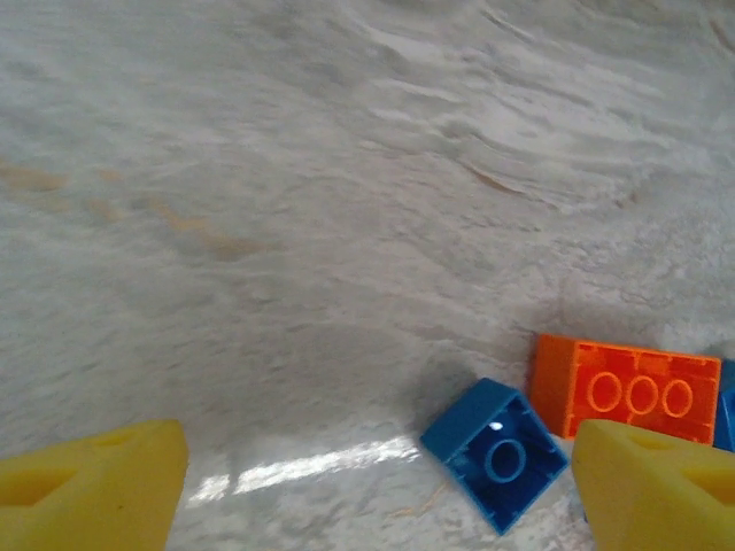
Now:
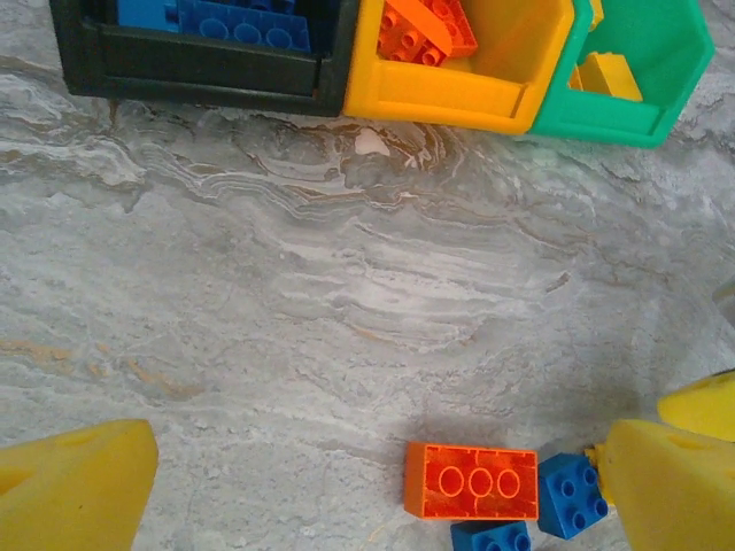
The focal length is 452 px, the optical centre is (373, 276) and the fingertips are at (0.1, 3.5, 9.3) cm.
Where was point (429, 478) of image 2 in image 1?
[578, 387]
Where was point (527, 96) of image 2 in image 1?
out of view
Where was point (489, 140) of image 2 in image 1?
out of view
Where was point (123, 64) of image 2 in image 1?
out of view
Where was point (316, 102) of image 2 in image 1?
out of view
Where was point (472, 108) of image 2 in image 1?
out of view
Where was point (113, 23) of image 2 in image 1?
out of view
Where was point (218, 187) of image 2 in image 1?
out of view
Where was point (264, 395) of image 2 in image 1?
[346, 259]
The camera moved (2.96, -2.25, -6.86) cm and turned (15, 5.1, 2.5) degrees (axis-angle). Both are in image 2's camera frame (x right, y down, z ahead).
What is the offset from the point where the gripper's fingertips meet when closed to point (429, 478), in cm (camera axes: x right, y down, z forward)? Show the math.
In image 1: (578, 387)
Lens distortion: small
Without the rotation = (578, 387) rotated by (-15, -5.1, -2.5) degrees = (557, 508)
Parallax in x = 557 - 429 = 128 px
Pixels from centre = 557 - 373 = 184 px
Depth = (focal length · move right - pixels from centre · move ahead) / parallax = (452 · 2.96 - 184 · (-6.86)) / 128 = (1337.92 - (-1262.24)) / 128 = 2600.16 / 128 = 20.3 cm
Right of the camera = (x - centre x) · depth / focal length = (429 - 373) · 20.3 / 452 = 2.5 cm
Down from the camera = (y - centre y) · depth / focal length = (478 - 276) · 20.3 / 452 = 9.1 cm
Offset = (right, down, depth) - fingertips = (2.5, 9.1, 20.3) - (0.1, 3.5, 9.3) = (2.4, 5.6, 11.0) cm
Would closing now pinch that exact spot? no
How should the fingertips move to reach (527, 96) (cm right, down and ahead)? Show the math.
In image 1: out of view, so can't triangulate
Depth by eye ≈ 25.9 cm
Right of the camera = (x - centre x) · depth / focal length = (527 - 373) · 25.9 / 452 = 8.8 cm
Down from the camera = (y - centre y) · depth / focal length = (96 - 276) · 25.9 / 452 = -10.3 cm
Offset = (right, down, depth) - fingertips = (8.8, -10.3, 25.9) - (0.1, 3.5, 9.3) = (8.7, -13.8, 16.6) cm
Would closing now pinch that exact spot? no
